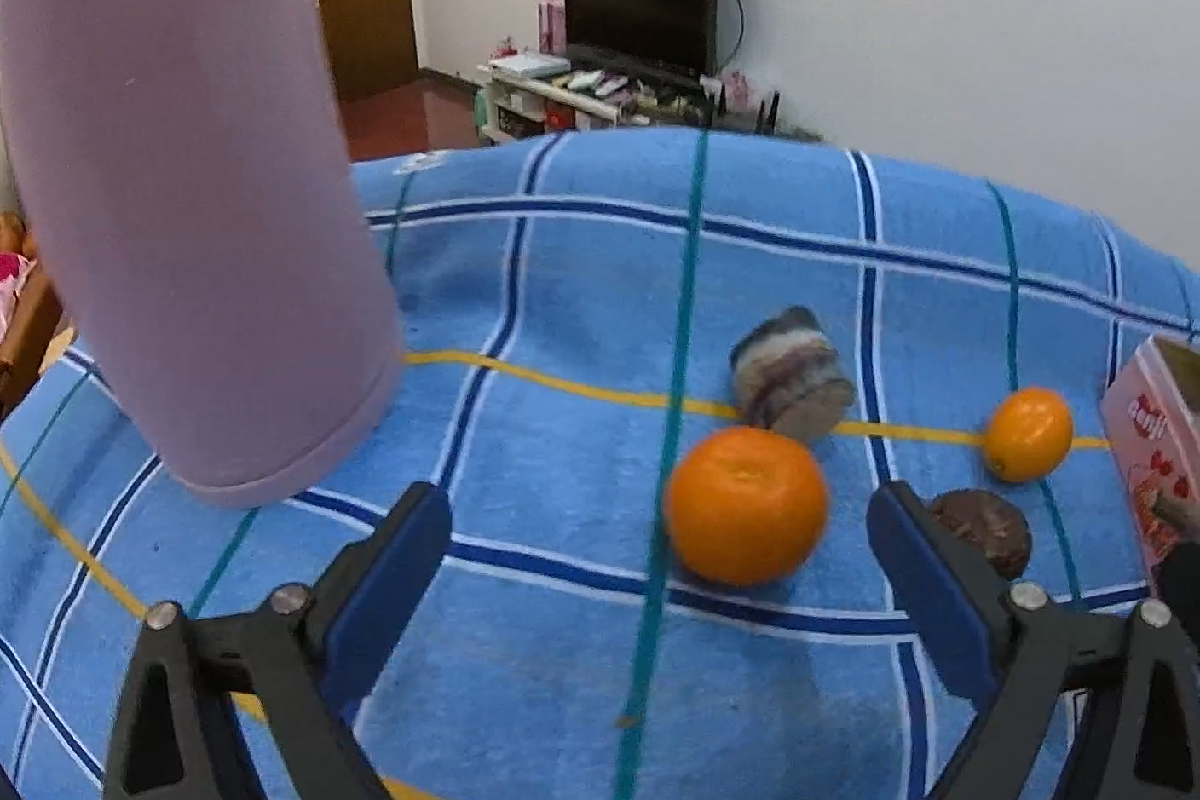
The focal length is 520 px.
<question>After a left-right flip of the image, is the smaller orange at (1028,434) to the right or left of the fallen jar?</question>
<answer>Left.</answer>
<question>Poking the smaller orange at (1028,434) so it drifts away from the fallen jar: right or left side, as the camera sees it?</question>
<answer>Left.</answer>
